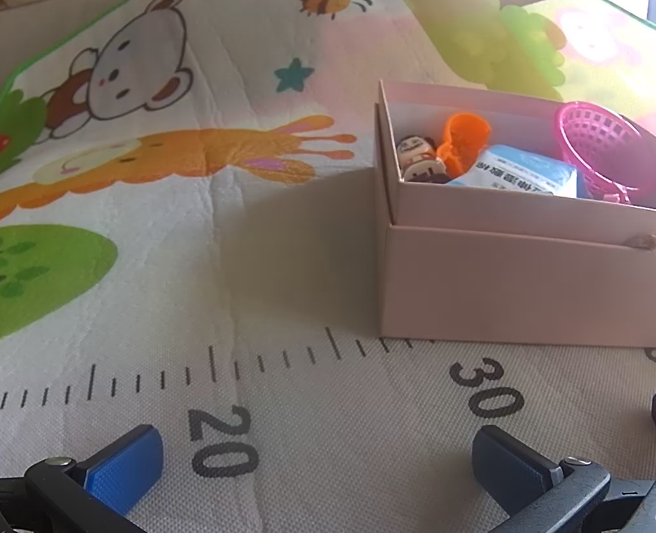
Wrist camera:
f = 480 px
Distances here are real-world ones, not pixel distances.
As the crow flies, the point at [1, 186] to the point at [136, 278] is 0.255 m.
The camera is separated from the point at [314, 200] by 0.308 m.
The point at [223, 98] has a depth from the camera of 0.532 m.
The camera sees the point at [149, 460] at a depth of 0.127 m.
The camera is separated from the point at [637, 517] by 0.063 m.
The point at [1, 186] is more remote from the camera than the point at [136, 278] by 0.133 m.
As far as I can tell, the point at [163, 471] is 0.140 m from the camera.
